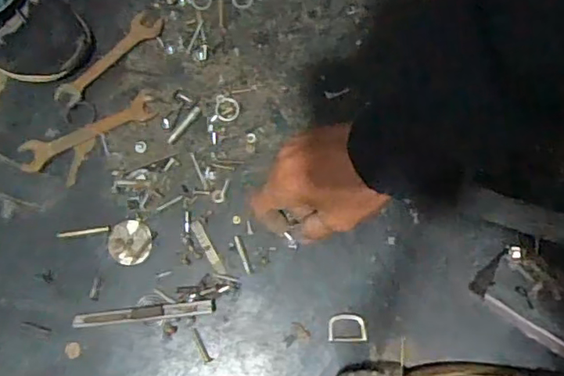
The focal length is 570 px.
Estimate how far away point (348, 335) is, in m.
0.466
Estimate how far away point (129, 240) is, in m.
0.508
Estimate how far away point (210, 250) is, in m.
0.498
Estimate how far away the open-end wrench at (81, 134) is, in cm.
54.4
